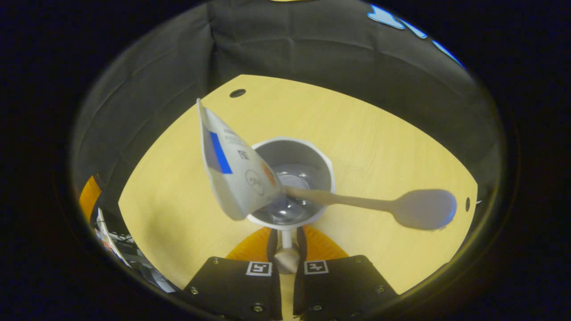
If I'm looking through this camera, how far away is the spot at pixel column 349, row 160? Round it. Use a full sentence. Along the camera's viewing axis, the spot at pixel column 349, row 160 is 24 cm out.
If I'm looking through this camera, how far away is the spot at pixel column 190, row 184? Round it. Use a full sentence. Along the camera's viewing axis, the spot at pixel column 190, row 184 is 25 cm out.
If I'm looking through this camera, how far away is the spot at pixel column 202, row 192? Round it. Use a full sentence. Along the camera's viewing axis, the spot at pixel column 202, row 192 is 24 cm out.
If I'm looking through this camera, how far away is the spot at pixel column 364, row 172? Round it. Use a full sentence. Along the camera's viewing axis, the spot at pixel column 364, row 172 is 23 cm out.
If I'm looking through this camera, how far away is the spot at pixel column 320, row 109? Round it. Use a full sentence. Along the camera's viewing axis, the spot at pixel column 320, row 109 is 31 cm out.
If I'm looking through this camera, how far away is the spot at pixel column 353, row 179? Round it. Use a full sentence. Along the camera's viewing axis, the spot at pixel column 353, row 179 is 23 cm out.
